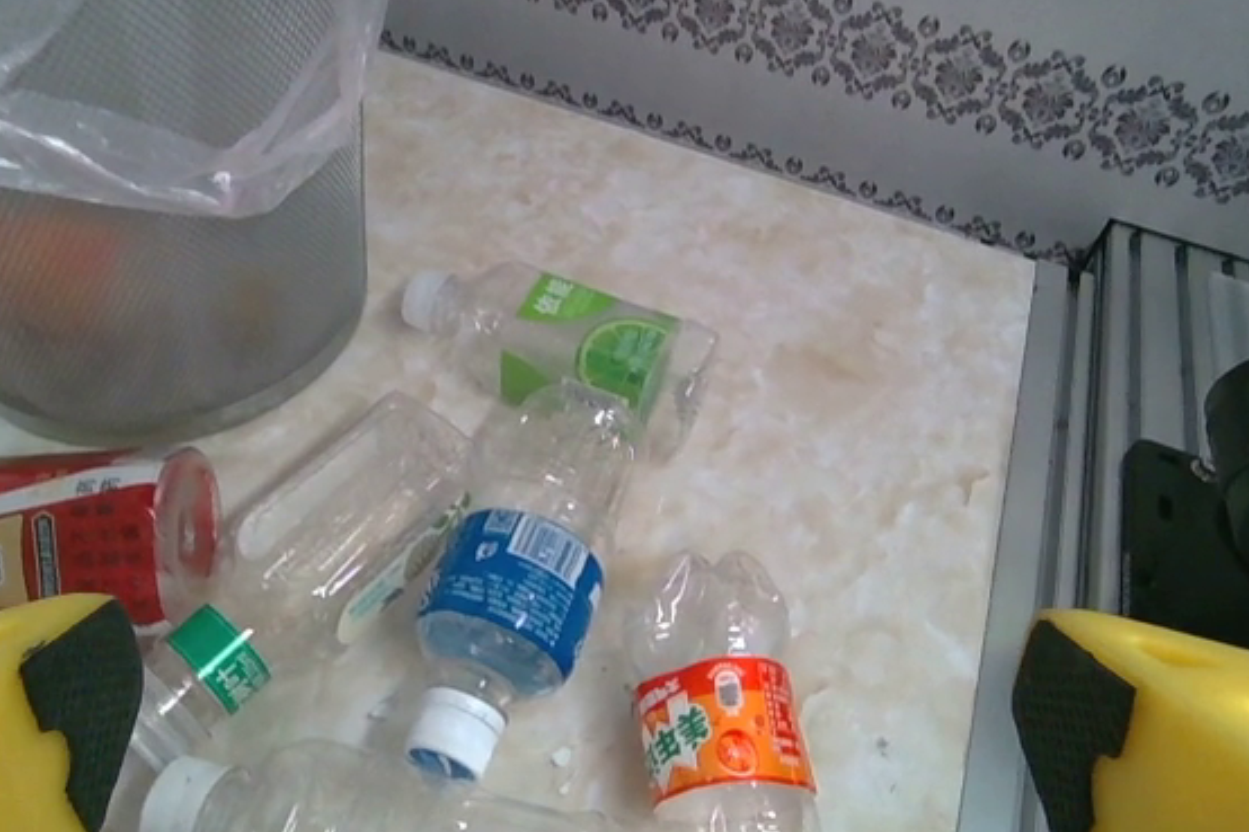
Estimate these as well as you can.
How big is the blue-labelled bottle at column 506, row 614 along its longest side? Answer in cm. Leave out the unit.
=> 17.2
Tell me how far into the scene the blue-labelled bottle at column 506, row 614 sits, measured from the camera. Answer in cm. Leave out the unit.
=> 31.6
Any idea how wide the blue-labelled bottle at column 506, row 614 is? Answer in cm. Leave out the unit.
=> 6.1
